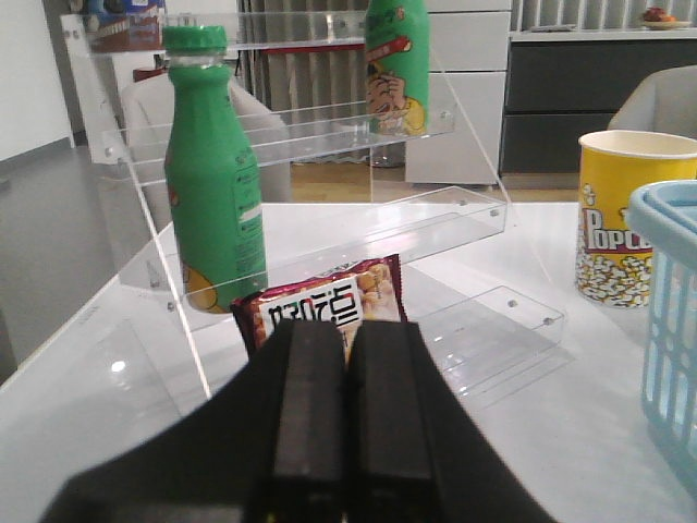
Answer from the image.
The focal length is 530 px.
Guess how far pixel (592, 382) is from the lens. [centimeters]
47.8 centimeters
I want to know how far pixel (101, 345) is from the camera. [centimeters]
54.9 centimeters
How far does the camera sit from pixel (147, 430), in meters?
0.435 meters
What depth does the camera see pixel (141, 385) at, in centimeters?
49.1 centimeters
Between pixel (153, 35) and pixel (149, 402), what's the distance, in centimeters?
31.5 centimeters
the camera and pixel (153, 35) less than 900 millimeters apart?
yes
